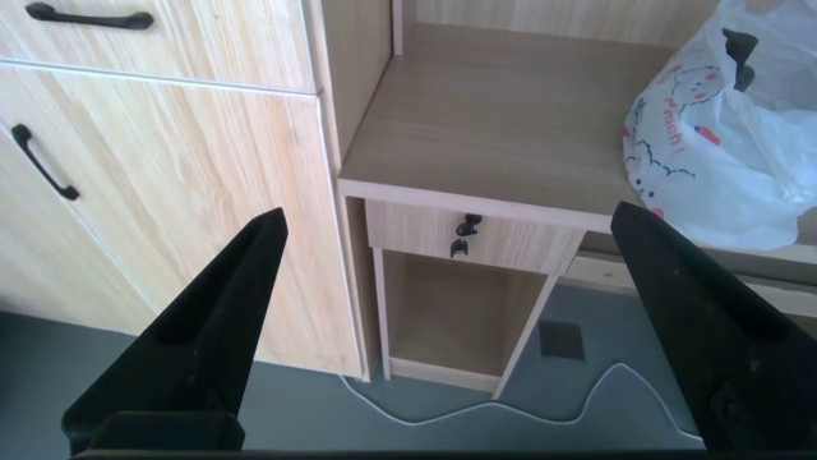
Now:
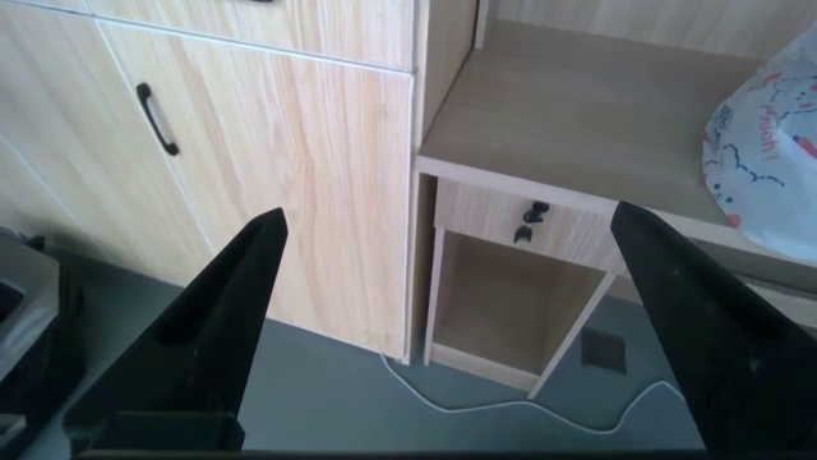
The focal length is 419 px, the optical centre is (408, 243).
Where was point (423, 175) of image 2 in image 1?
[348, 198]
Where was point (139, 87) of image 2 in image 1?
[15, 129]
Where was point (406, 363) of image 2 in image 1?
[367, 380]
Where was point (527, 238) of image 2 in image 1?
[464, 251]
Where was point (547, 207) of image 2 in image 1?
[479, 219]
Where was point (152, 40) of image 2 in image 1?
[18, 76]
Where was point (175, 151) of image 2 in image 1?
[74, 195]
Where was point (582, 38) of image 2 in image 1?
[503, 37]
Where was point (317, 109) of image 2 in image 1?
[222, 139]
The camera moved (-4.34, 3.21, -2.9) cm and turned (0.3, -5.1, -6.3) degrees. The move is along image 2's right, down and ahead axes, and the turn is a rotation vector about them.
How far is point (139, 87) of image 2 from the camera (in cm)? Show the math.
In image 1: (15, 129)
Lens distortion: small
With the camera's turn undone = (15, 129) rotated by (-0.3, 5.1, 6.3) degrees = (94, 102)
Shift in x = 94 − 139 = -45 px
Pixels from centre = 94 − 408 = -314 px
Depth = (focal length × move right − pixels from centre × move ahead) / shift = (419 × (-4.34) − (-314) × (-2.9)) / (-45) = (-1818.46 − 910.6) / (-45) = -2729.06 / (-45) = 60.6 cm
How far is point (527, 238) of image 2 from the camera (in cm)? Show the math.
In image 1: (464, 251)
Lens distortion: small
With the camera's turn undone = (464, 251) rotated by (-0.3, 5.1, 6.3) degrees = (501, 262)
Shift in x = 501 − 527 = -26 px
Pixels from centre = 501 − 408 = 93 px
Depth = (focal length × move right − pixels from centre × move ahead) / shift = (419 × (-4.34) − 93 × (-2.9)) / (-26) = (-1818.46 − (-269.7)) / (-26) = -1548.76 / (-26) = 59.6 cm
